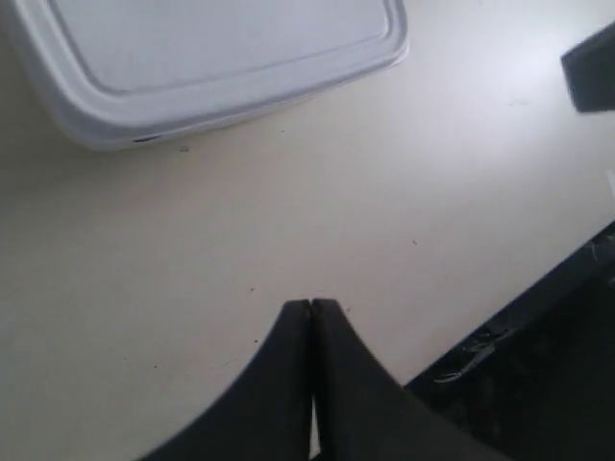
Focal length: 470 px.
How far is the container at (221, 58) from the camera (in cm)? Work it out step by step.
Physical size ≈ 14.8 cm
Edges: (29, 75), (363, 75)
Apparent size = 363 - 29 = 334 px
Depth = focal length × physical size / apparent size = 470 × 14.8 / 334 = 20.8 cm
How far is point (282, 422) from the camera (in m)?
0.067
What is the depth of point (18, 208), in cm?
21.4
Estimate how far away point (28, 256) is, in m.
0.213
